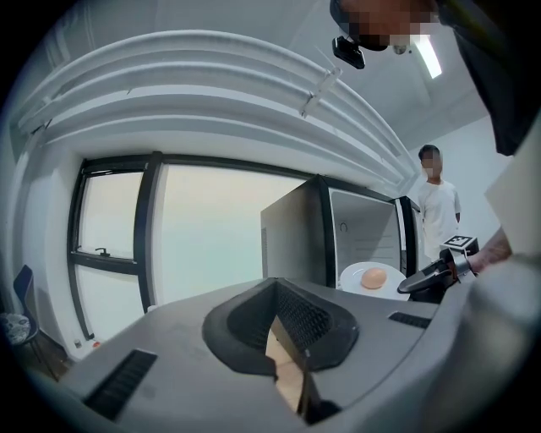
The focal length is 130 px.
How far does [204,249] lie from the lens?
0.858 m

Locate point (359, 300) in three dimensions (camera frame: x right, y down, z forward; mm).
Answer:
(54, 53, 62)

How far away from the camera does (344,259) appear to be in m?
0.486

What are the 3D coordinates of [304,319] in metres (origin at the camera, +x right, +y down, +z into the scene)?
(0.022, 0.070, 0.071)

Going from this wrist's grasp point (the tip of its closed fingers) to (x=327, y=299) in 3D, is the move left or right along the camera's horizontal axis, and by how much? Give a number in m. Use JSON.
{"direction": "right", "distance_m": 0.026}

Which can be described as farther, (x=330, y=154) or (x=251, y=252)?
(x=330, y=154)

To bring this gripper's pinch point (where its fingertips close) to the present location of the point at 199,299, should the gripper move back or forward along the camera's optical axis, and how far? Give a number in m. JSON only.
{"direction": "back", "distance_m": 0.041}

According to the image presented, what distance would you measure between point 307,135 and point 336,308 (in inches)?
50.09

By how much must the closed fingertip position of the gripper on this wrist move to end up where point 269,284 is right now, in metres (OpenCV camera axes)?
(-0.011, 0.002, -0.013)

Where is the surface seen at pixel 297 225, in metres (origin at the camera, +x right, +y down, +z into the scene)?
(0.054, 0.019, 0.268)

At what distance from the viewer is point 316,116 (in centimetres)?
79.1

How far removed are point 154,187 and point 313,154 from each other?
1317mm

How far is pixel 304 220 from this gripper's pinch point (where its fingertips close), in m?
0.154

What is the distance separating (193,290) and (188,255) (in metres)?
0.261

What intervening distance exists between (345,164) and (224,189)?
1237mm

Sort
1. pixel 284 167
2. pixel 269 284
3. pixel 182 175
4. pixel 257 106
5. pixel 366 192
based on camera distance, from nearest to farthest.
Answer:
pixel 269 284 < pixel 366 192 < pixel 257 106 < pixel 182 175 < pixel 284 167

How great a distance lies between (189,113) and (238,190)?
0.705 metres

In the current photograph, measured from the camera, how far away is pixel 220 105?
2.284 ft

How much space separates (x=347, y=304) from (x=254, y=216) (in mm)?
1006

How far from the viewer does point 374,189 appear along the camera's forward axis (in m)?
1.624

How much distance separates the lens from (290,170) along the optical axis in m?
1.241

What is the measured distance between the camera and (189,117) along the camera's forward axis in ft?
2.186

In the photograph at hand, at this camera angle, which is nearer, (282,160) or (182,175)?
(182,175)

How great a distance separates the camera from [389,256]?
0.363m

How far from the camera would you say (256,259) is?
3.225ft

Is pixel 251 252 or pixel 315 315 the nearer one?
pixel 315 315

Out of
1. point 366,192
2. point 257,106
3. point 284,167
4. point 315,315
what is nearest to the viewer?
point 315,315
